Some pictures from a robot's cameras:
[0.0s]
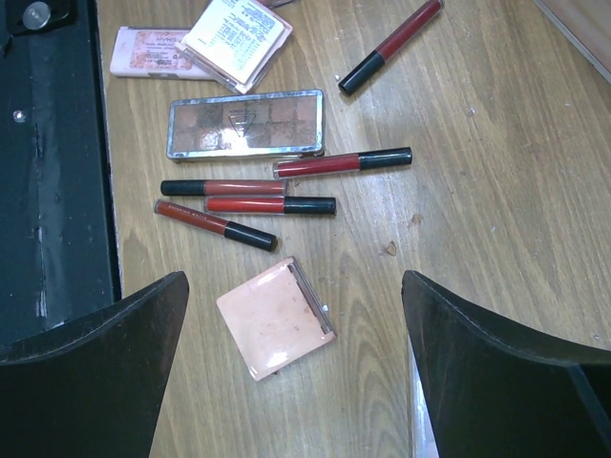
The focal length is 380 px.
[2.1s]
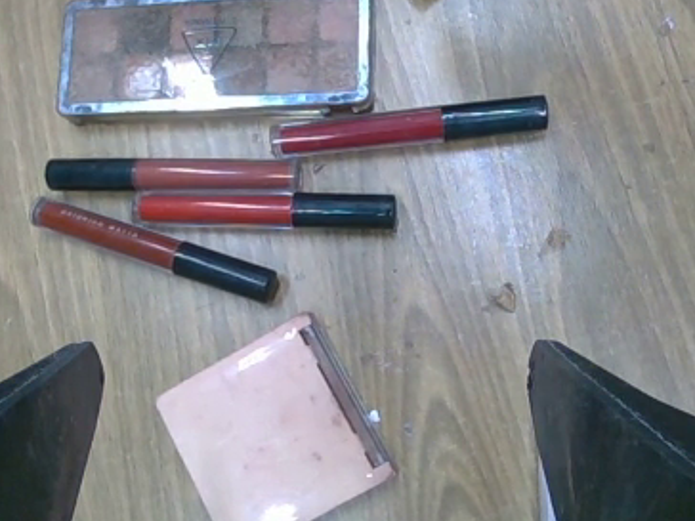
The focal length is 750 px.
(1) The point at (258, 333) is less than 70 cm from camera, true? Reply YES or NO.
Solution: YES
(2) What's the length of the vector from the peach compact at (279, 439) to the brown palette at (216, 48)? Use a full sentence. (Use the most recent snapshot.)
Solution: The 3D distance between the peach compact at (279, 439) and the brown palette at (216, 48) comes to 15.5 cm.
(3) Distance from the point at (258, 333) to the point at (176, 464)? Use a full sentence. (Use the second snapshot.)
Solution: The segment joining the point at (176, 464) and the point at (258, 333) has a length of 5.9 cm.
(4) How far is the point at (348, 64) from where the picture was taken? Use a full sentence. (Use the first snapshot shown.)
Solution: From where the picture was taken, the point at (348, 64) is about 30.3 cm away.
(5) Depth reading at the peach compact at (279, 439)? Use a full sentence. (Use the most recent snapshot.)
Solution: The peach compact at (279, 439) is at a depth of 26.8 cm.
